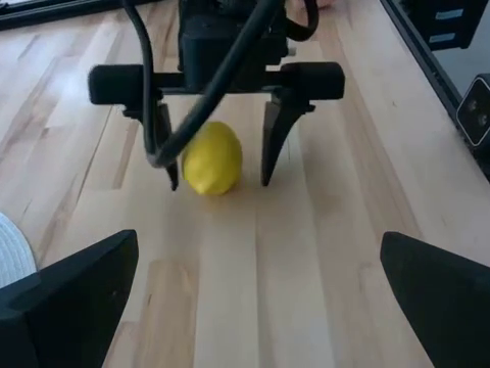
The yellow lemon at pixel <212, 158> — how far ahead of the fingertips along the approach axis? Answer in inches. 6.9 inches
need to line the fingers up with the yellow lemon at pixel <212, 158>, which way, left or right? left
